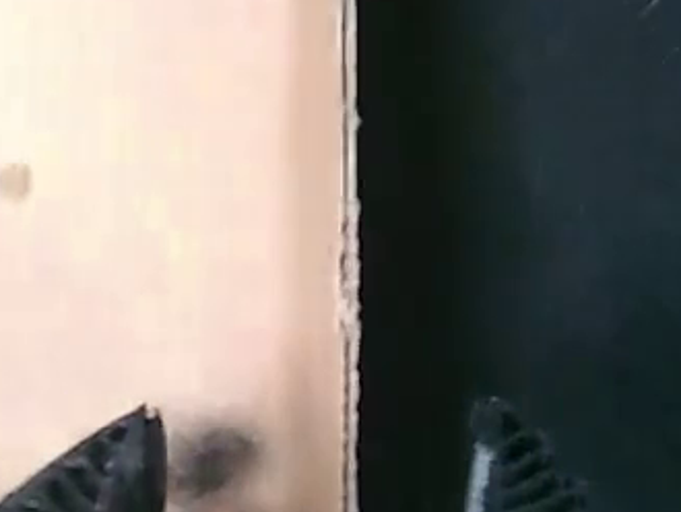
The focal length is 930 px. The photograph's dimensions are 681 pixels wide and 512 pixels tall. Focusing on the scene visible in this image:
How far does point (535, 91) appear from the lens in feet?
0.57

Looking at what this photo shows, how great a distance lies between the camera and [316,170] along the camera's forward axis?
0.15 metres

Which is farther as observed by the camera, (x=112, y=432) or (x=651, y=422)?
(x=651, y=422)

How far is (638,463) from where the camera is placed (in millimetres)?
162

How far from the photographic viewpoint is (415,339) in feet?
0.54

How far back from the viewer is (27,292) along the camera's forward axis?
0.524ft

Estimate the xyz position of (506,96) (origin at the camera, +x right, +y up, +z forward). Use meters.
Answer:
(0.029, 0.028, 0.173)

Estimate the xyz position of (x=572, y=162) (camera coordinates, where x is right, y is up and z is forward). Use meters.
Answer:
(0.041, 0.016, 0.171)

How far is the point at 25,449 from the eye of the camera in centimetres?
15.5

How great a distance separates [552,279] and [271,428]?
2.17 inches

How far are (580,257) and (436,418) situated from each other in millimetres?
38

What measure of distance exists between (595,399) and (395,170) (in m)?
0.05

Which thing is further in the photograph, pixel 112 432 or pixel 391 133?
pixel 391 133

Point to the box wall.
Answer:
(327, 248)

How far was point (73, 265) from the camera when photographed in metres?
0.16

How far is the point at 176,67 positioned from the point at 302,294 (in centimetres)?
4.8

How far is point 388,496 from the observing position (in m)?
0.16
